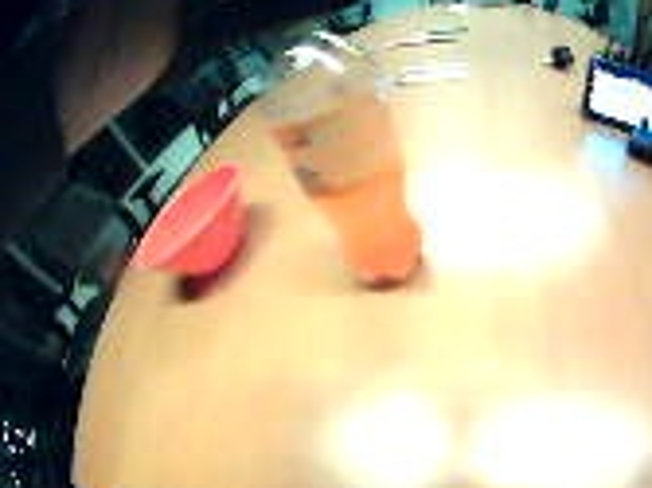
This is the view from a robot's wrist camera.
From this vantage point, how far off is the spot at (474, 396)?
0.176 meters

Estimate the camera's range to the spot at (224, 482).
0.202 meters

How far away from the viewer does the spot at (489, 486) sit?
0.131 meters

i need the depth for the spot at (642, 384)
0.125 meters

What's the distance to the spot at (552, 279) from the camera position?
0.213 meters

